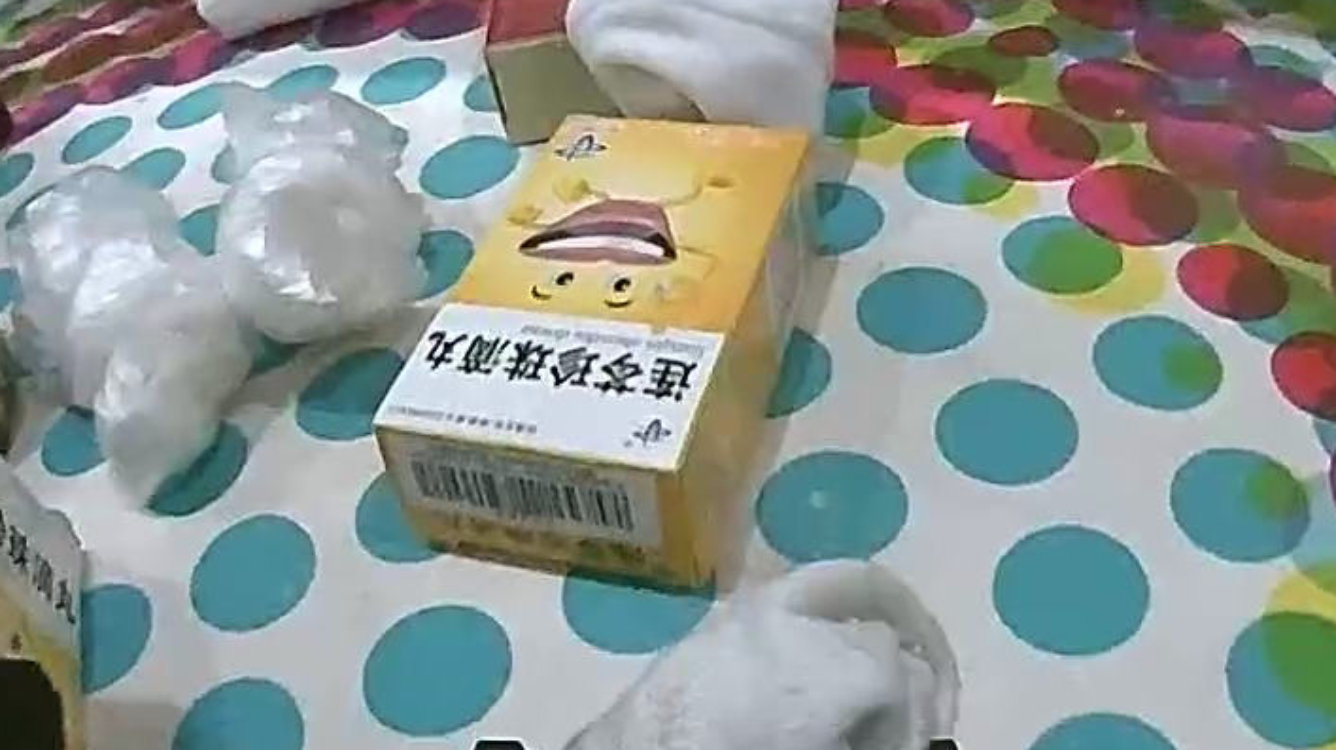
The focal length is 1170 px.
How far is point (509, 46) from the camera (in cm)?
24.8
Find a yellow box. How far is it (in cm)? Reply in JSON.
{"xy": [577, 410], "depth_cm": 16.9}
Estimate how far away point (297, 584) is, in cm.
19.1
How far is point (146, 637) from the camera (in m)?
0.19
